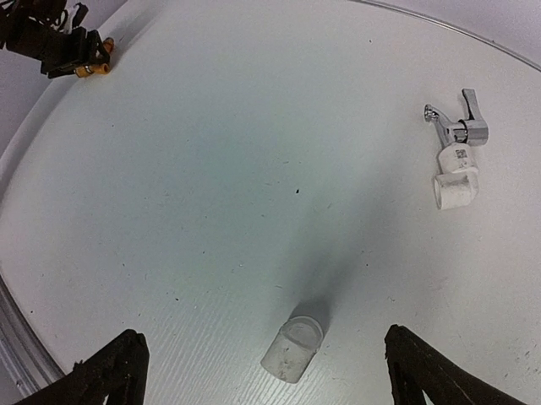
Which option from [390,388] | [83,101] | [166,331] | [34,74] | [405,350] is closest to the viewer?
[405,350]

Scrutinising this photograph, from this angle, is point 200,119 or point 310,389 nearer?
point 310,389

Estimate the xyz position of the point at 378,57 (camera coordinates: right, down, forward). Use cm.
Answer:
(15.2, -19.5, 33.7)

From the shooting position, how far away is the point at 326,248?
26.8 cm

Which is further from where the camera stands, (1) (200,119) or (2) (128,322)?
(1) (200,119)

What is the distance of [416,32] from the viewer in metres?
0.34

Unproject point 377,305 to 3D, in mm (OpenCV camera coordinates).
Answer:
(102, 92, 240)

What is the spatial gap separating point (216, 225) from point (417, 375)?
0.818ft

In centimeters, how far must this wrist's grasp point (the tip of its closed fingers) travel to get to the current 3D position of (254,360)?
17.9

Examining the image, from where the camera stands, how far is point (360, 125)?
1.004ft

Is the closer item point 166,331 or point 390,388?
point 390,388

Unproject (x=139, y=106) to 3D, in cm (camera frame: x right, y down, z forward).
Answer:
(-18.9, -14.6, 39.7)

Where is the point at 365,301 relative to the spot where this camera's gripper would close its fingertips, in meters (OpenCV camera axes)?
(0.089, 0.038, 0.149)

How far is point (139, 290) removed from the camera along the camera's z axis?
0.29 meters

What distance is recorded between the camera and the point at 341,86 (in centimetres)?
33.1

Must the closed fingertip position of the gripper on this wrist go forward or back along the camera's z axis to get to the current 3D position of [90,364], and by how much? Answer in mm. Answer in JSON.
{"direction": "back", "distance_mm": 28}

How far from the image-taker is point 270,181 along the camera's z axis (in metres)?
0.30

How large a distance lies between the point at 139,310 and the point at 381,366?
0.25 meters

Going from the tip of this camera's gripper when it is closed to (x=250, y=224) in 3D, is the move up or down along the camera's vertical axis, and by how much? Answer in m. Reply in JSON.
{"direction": "up", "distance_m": 0.030}

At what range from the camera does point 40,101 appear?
1.651 feet

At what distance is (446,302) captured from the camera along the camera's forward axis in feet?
0.73

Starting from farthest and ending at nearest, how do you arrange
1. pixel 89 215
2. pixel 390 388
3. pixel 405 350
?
1. pixel 89 215
2. pixel 390 388
3. pixel 405 350

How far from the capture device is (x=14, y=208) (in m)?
0.40

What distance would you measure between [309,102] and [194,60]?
8.13 inches

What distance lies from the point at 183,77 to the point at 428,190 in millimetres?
362

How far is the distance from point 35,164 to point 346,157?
0.53m

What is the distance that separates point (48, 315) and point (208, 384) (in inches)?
10.04
